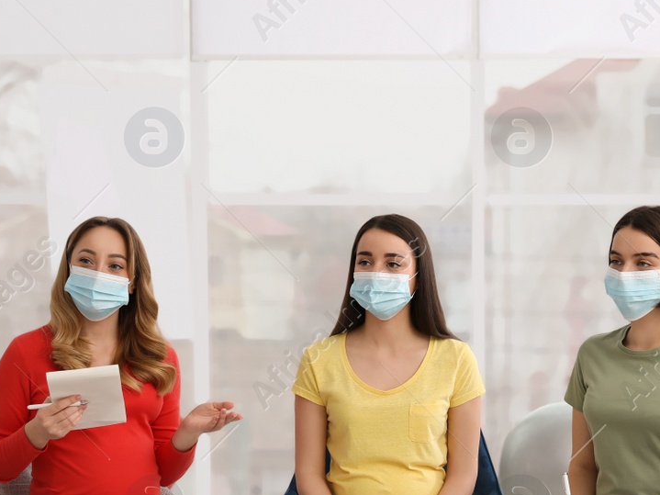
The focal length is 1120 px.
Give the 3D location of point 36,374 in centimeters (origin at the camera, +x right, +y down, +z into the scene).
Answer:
(-64, 28, 243)

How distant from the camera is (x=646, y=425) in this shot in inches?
90.8

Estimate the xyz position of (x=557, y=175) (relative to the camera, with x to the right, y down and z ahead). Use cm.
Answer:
(108, -34, 534)

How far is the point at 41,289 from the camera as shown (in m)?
5.24

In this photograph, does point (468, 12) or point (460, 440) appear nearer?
point (460, 440)

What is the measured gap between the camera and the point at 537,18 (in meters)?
5.00

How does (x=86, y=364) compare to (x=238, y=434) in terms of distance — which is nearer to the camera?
(x=86, y=364)

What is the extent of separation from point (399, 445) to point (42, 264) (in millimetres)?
3156

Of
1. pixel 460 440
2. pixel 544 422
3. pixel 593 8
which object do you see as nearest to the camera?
pixel 460 440

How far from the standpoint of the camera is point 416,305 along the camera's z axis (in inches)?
101

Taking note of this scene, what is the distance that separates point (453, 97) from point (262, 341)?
1486 mm

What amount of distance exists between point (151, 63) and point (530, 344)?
221 centimetres

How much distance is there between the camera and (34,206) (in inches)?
205

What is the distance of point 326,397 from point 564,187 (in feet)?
10.3

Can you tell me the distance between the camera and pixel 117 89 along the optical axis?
5.20m

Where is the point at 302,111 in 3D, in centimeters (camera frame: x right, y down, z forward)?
(-13, -63, 534)

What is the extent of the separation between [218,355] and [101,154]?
1117 millimetres

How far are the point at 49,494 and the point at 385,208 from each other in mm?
3197

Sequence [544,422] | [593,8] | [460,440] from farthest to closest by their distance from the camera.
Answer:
1. [593,8]
2. [544,422]
3. [460,440]

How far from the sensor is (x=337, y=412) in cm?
244

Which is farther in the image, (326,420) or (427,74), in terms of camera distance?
(427,74)

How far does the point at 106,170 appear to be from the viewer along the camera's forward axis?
5160 millimetres

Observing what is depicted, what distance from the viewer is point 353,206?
5383 mm
